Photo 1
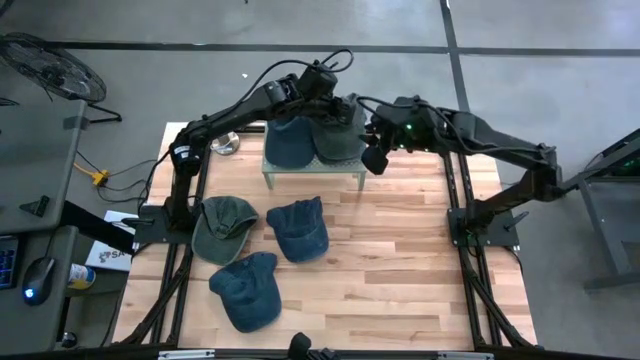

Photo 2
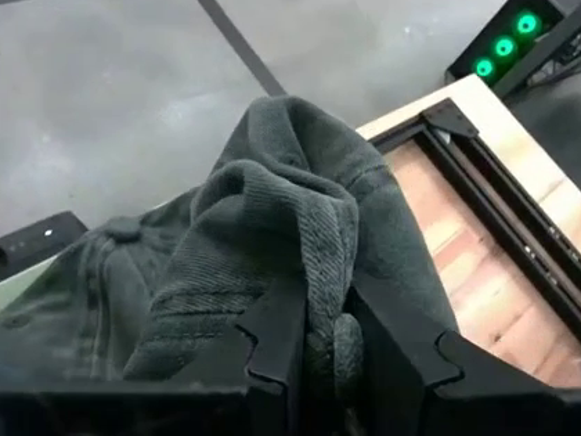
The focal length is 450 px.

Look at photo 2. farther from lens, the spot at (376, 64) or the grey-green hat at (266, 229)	spot at (376, 64)
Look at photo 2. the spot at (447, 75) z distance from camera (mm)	2080
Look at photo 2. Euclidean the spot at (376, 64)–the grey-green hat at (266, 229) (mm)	1987
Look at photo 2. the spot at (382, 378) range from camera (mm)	75
